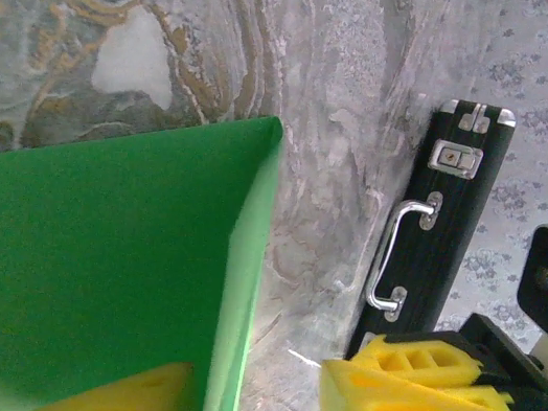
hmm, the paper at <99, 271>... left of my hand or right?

Left

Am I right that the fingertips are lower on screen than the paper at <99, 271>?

Yes

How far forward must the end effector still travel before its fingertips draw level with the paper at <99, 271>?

Approx. 7 mm

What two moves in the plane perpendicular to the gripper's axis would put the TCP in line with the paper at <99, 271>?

34 mm left; 25 mm up

